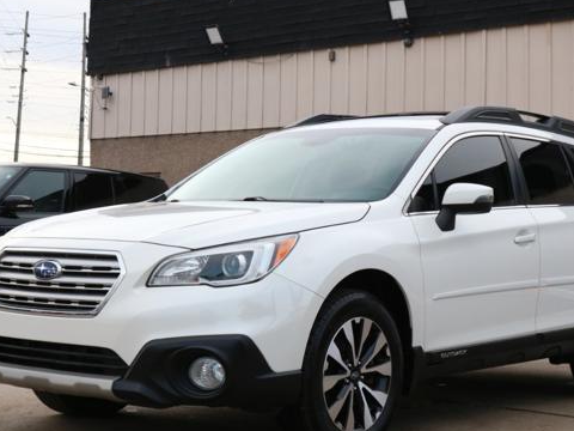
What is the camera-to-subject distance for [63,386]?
15.7 feet

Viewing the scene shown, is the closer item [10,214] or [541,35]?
[10,214]

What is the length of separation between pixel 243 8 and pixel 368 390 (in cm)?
1421

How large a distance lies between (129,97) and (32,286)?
15952mm

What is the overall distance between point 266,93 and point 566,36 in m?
5.64

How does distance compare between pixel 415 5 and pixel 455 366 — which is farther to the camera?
pixel 415 5

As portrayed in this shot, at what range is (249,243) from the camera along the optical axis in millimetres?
4771

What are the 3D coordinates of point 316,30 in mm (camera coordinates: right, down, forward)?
(485, -3056, 17464)

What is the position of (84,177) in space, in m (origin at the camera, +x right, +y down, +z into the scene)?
(-2.31, -0.43, 12.07)

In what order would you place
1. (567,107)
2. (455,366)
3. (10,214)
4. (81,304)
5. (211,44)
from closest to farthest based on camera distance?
(81,304) → (455,366) → (10,214) → (567,107) → (211,44)

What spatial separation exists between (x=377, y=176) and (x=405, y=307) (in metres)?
0.75

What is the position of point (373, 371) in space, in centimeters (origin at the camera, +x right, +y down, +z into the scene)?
(43, 77, 518)

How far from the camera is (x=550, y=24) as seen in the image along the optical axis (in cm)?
1475

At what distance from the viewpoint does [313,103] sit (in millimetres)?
17521

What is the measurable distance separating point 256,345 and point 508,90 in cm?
1131

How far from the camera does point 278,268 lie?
474cm

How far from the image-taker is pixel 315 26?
17.5 m

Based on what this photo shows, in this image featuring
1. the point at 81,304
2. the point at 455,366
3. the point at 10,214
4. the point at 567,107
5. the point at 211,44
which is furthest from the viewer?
the point at 211,44

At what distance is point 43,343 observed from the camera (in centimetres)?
491

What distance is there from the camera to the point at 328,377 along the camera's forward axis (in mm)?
4926

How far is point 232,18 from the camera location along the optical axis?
61.5 feet

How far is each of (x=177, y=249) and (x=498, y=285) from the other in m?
2.11
